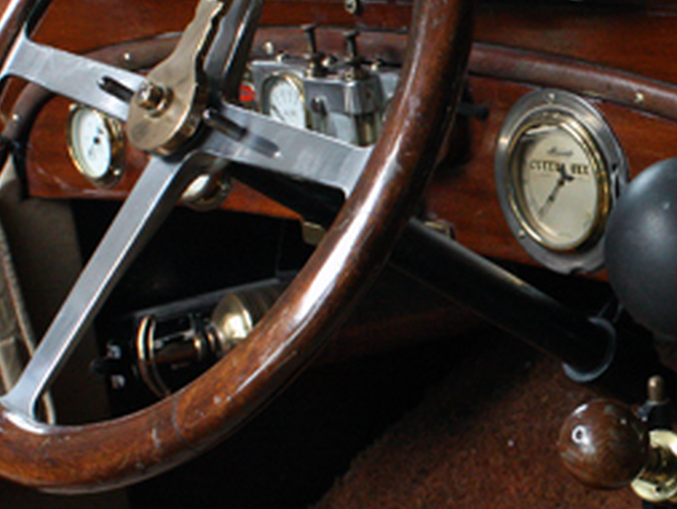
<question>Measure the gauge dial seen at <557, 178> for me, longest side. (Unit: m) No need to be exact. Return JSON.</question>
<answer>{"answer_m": 0.1}</answer>
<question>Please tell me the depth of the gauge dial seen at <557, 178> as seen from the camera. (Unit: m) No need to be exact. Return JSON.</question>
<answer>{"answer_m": 1.5}</answer>
